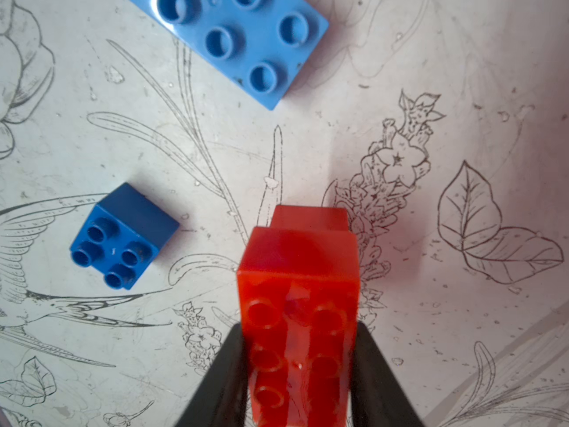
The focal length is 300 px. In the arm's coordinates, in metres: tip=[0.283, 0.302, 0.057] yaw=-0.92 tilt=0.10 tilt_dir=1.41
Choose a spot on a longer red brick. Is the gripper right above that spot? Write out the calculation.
Longer red brick: at (299, 316)
Going straight down, the gripper lands at: (299, 341)
Error right in the image ≈ 0.001 m
Error up in the image ≈ 0.019 m
Image right, in the arm's axes = (cos(yaw), sin(yaw)) = (cos(-0.92), sin(-0.92)) = (0.606, -0.796)
Image up, in the arm's axes = (-sin(yaw), cos(yaw)) = (0.796, 0.606)
Move = error right × image right + error up × image up = 0.001 × (0.606, -0.796) + 0.019 × (0.796, 0.606) = (0.016, 0.011) m
Target = tip + move = (0.283, 0.302) + (0.016, 0.011) = (0.299, 0.313) m
Distance to move = √(0.016² + 0.011²) = 0.019 m
Lined up (within 0.02 m)? 0.019 < 0.02, so yes
